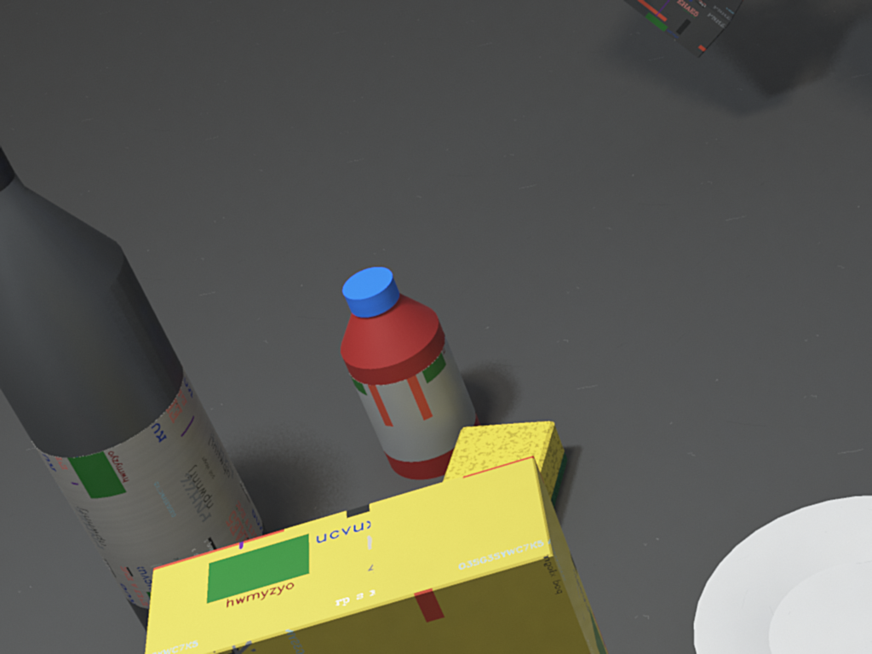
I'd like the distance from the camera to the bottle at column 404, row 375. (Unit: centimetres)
96.2

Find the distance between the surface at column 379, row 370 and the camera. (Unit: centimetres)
95.9

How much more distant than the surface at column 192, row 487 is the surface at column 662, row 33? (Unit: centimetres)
47.0

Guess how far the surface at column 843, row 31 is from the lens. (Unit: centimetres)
127.2

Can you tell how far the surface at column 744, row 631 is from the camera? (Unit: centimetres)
82.2

